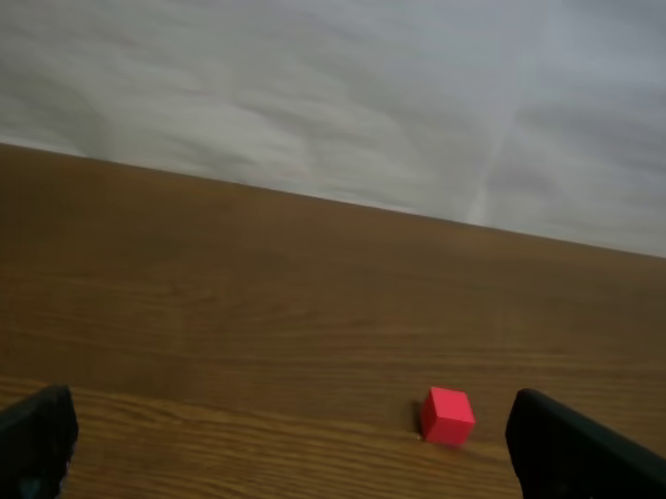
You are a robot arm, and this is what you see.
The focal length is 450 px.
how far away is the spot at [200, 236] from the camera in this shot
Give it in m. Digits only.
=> 0.485
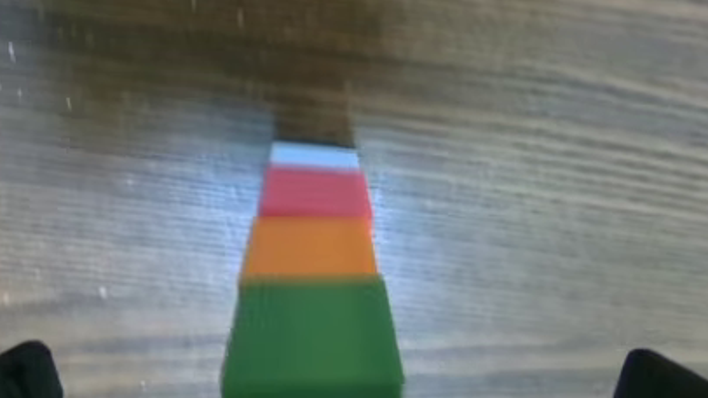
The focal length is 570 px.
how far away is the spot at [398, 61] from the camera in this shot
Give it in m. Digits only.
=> 0.165
